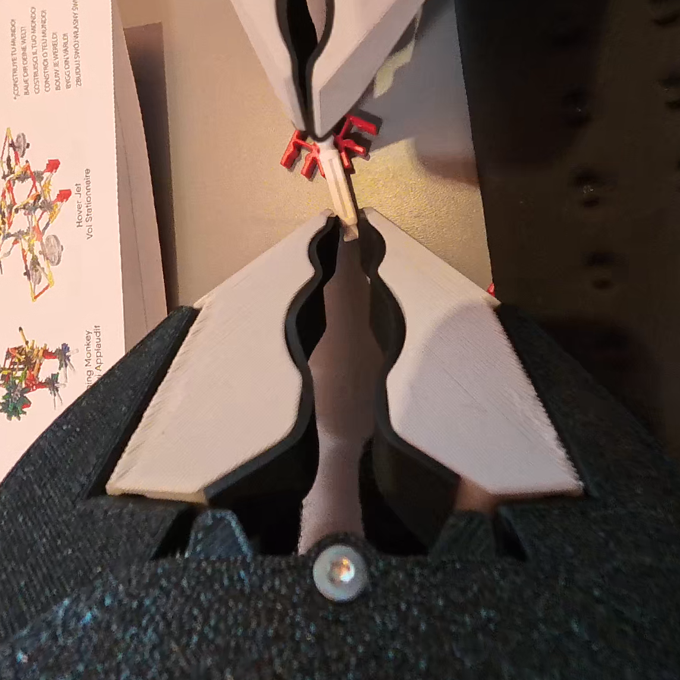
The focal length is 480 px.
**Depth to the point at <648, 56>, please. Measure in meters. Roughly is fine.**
The camera is 0.11 meters from the point at <648, 56>.

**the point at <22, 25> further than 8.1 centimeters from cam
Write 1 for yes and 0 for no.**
1

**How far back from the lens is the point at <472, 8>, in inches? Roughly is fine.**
Looks like 5 inches.

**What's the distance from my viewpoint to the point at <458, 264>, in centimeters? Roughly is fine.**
Roughly 15 centimeters.

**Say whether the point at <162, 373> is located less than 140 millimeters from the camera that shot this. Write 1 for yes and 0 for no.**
1

